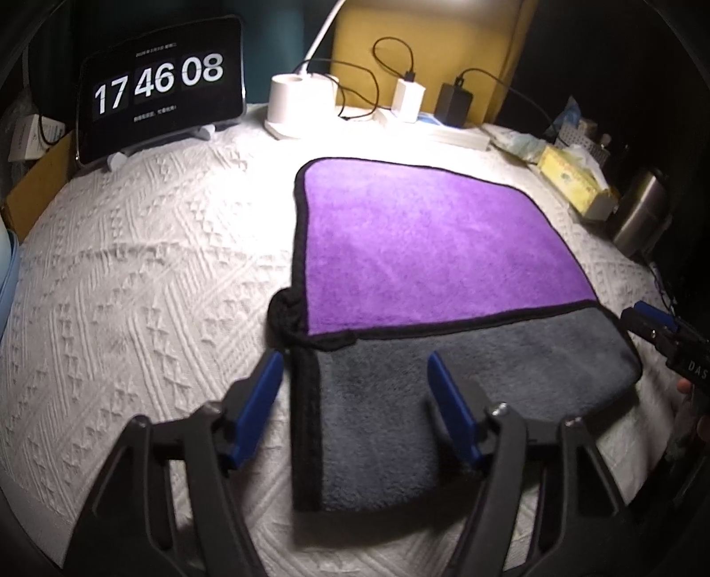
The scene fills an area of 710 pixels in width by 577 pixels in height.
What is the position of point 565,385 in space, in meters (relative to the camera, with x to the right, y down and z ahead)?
(0.137, 0.063, 0.127)

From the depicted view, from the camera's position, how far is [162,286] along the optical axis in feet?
0.489

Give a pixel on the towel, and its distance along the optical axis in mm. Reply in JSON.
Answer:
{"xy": [425, 248], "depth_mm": 203}

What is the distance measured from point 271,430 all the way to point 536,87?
67.0 centimetres

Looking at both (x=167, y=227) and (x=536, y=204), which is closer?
(x=167, y=227)

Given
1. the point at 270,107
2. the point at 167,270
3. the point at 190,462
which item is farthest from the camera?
the point at 270,107

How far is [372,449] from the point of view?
0.101m

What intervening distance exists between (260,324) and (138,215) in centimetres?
16.7

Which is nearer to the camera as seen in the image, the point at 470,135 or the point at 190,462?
the point at 190,462

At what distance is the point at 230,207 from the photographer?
0.666ft

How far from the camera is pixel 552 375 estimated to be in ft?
0.440

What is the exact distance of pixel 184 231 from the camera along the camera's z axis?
0.591 ft

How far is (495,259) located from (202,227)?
24.1cm

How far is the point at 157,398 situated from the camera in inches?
4.30

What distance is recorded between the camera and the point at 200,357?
0.129m

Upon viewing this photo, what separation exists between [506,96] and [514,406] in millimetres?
546

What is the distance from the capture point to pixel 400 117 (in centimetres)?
33.2

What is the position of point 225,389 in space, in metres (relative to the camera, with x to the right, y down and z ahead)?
(-0.066, 0.053, 0.123)
